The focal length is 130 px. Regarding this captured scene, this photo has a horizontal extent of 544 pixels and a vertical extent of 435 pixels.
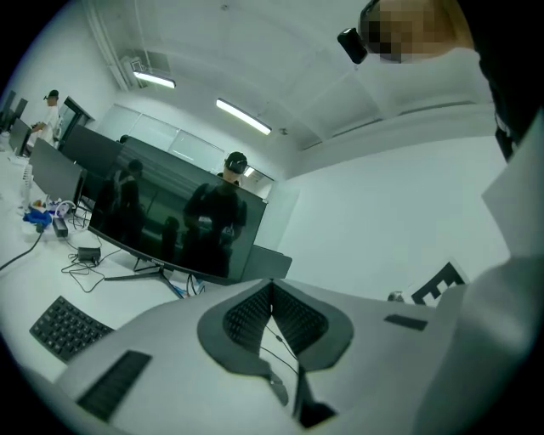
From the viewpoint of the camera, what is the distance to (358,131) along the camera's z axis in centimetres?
181.4

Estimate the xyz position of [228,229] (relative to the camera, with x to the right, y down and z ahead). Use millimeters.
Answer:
(-163, 47, 457)

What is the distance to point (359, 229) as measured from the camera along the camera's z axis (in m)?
1.23

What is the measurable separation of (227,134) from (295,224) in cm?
246.3

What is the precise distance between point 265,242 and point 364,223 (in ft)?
6.60

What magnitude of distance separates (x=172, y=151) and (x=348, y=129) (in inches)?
140.29

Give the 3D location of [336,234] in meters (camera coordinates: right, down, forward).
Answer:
(0.781, 0.208, 1.468)

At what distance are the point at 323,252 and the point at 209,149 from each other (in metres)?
2.90

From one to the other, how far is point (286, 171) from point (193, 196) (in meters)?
3.08

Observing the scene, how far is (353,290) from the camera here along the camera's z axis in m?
1.03

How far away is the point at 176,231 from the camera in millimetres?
366

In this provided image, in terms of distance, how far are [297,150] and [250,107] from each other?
162.6 cm

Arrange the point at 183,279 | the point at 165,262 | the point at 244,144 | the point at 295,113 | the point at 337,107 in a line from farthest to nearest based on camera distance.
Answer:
the point at 244,144, the point at 295,113, the point at 337,107, the point at 183,279, the point at 165,262

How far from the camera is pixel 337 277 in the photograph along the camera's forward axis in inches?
48.96

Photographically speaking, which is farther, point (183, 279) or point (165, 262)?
point (183, 279)

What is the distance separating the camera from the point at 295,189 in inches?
102.66

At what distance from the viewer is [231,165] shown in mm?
959

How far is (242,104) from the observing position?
7.916 feet

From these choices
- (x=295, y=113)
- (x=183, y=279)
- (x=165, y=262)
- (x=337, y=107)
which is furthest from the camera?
(x=295, y=113)

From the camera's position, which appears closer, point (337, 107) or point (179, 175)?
point (179, 175)

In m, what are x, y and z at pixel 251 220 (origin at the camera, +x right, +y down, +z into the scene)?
(-0.084, 0.013, 0.503)

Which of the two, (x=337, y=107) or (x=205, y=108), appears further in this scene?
(x=205, y=108)

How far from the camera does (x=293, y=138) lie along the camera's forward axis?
312.8 cm
